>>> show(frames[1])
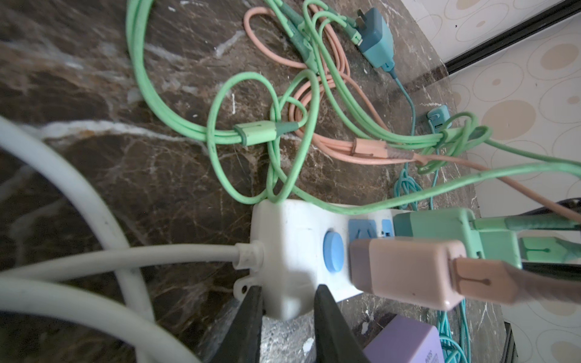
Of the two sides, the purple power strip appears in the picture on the right.
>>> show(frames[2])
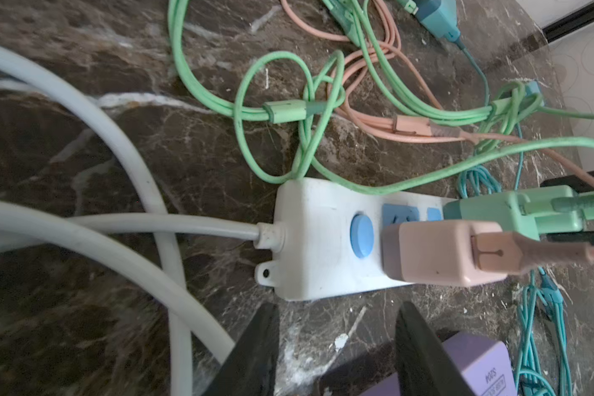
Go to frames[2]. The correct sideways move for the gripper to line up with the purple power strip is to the right.
